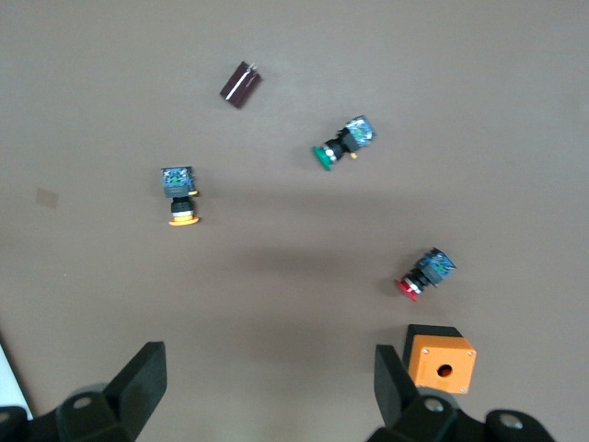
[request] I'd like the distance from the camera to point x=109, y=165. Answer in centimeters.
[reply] 49.2 cm.
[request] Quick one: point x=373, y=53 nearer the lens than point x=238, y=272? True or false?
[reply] True.
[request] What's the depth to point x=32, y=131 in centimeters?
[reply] Roughly 48.1 cm.
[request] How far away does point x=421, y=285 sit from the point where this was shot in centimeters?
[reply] Maybe 50.7 cm.
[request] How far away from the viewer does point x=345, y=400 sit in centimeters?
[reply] Around 58.2 cm.
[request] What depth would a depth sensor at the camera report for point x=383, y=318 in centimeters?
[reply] About 54.7 cm from the camera.
